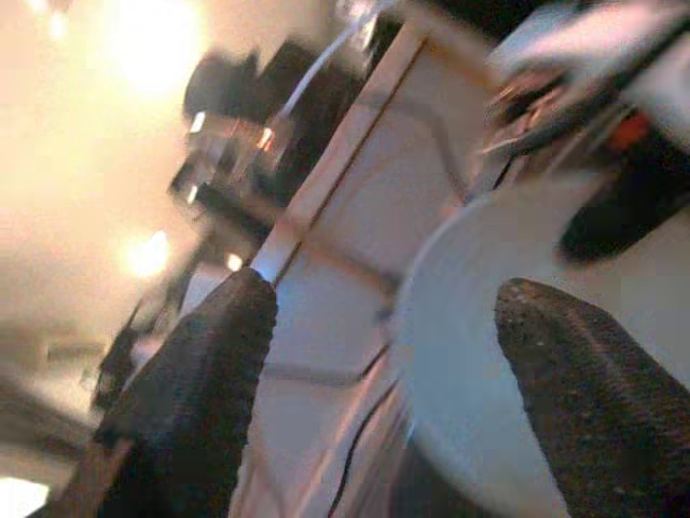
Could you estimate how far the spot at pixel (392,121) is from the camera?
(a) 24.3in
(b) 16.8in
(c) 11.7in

a

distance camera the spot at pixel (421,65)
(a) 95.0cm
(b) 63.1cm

b

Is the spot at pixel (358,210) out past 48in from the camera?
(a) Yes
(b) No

b

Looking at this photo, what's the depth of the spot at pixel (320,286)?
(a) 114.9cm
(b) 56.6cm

b

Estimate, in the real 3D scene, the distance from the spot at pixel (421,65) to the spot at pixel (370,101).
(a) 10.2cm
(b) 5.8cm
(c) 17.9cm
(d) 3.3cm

a

